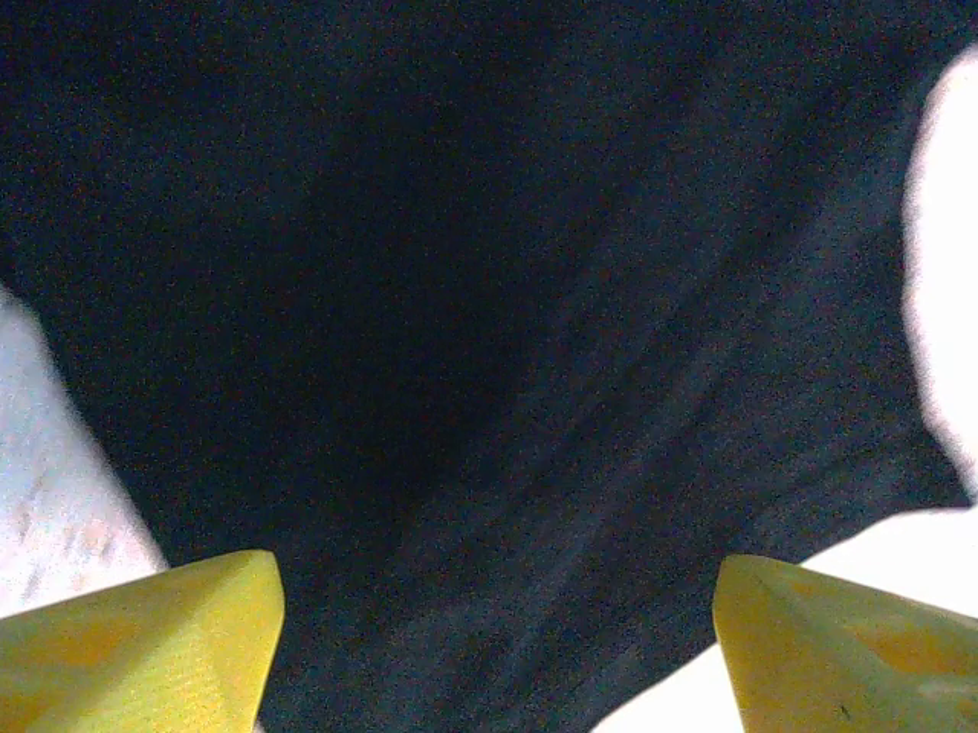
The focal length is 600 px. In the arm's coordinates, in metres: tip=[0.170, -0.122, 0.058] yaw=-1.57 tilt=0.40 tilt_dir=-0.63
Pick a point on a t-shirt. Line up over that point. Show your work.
T-shirt: pixel (486, 309)
Where the gripper would land: (448, 482)
Error right in the image ≈ 0.009 m
Error up in the image ≈ 0.040 m
Image right, in the arm's axes = (cos(yaw), sin(yaw)) = (cos(-1.57), sin(-1.57)) = (0.001, -1.000)
Image up, in the arm's axes = (-sin(yaw), cos(yaw)) = (1.000, 0.001)
Move = error right * image right + error up * image up = 0.009 * (0.001, -1.000) + 0.040 * (1.000, 0.001) = (0.040, -0.009) m
Goal = tip + move = (0.170, -0.122) + (0.040, -0.009) = (0.210, -0.131) m
Distance to move = sqrt(0.040^2 + (-0.009)^2) = 0.041 m
Lined up to begin with (within 0.02 m)? 0.041 >= 0.02, so no
